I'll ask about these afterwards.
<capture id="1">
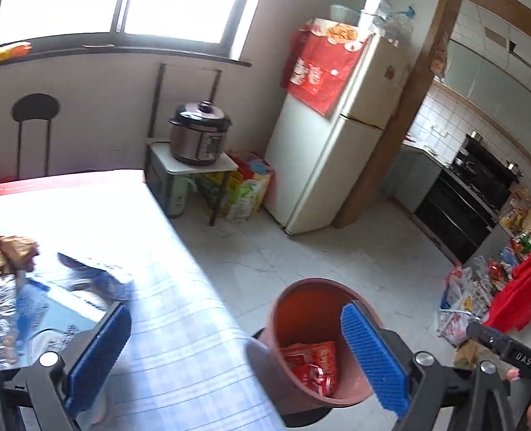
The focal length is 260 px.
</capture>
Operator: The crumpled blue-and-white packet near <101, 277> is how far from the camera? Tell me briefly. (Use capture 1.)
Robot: Roughly 25.9 centimeters.
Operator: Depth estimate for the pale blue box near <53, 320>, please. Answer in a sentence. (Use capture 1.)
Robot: It's about 18.3 centimeters away.
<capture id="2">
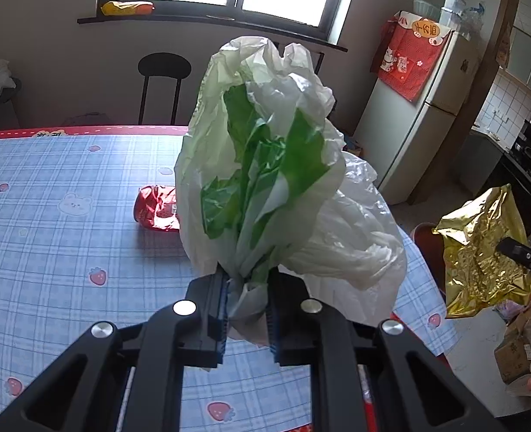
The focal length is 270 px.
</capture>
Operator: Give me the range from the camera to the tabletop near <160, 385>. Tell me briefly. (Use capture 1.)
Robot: Estimated at 23.7 centimeters.
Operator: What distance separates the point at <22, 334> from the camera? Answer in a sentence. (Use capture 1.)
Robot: I'd estimate 15.9 centimeters.
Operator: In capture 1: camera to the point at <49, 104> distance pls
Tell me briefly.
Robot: 71.1 centimeters.
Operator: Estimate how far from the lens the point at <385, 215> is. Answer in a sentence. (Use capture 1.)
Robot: The point at <385, 215> sits about 266.0 centimeters away.
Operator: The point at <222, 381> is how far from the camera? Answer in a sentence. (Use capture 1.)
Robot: That's 24.6 centimeters.
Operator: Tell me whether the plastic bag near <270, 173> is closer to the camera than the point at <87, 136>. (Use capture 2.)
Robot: yep
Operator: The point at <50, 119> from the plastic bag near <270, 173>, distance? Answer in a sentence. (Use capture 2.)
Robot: I get 152.8 centimeters.
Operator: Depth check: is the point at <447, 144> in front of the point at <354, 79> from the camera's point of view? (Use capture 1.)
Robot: nope
